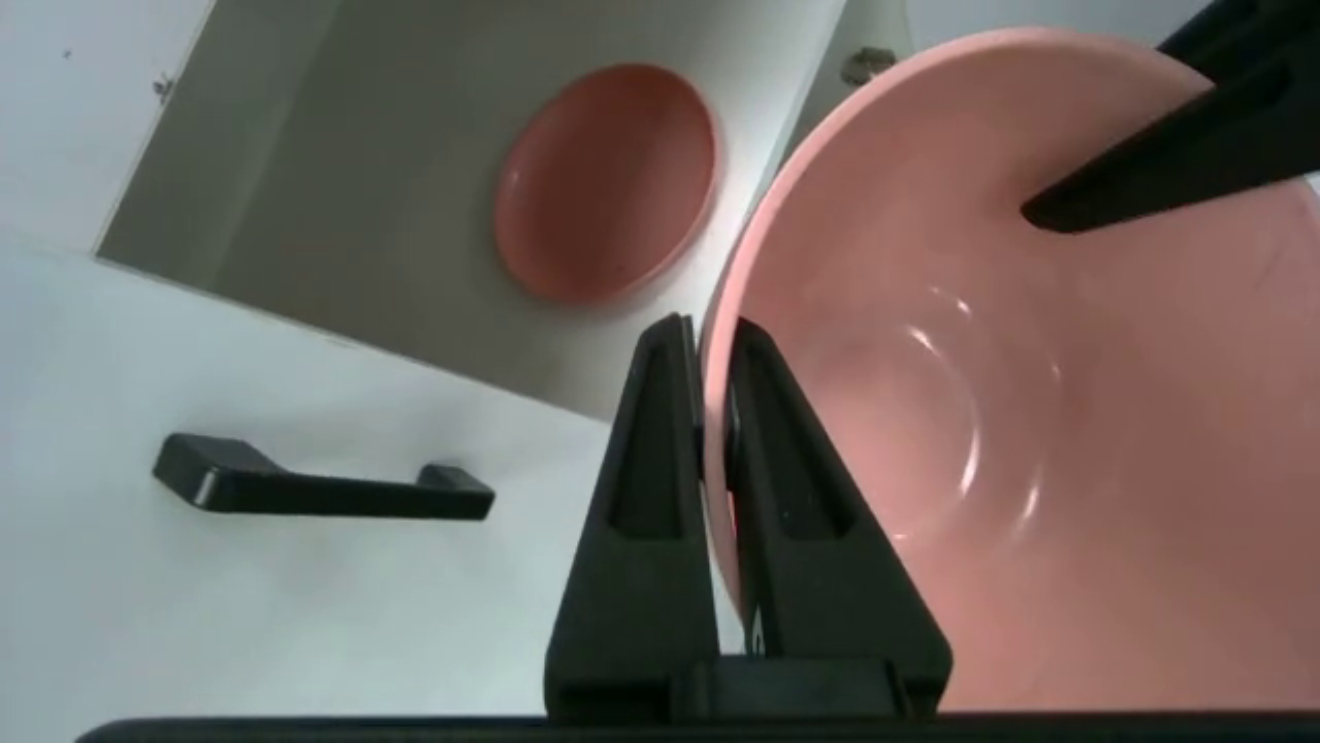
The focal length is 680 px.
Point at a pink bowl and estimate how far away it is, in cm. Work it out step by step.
Location: (607, 182)
Endpoints: (515, 278), (698, 94)
Span in the image = √((698 - 515)² + (278 - 94)²) = 260 px
Real span ≈ 16.6 cm
Distance from the camera = focal length · real span / span in the image = 680 · 16.6 / 260 = 43.4 cm
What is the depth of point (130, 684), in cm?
16.8
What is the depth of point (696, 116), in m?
0.423
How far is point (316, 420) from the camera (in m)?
0.188
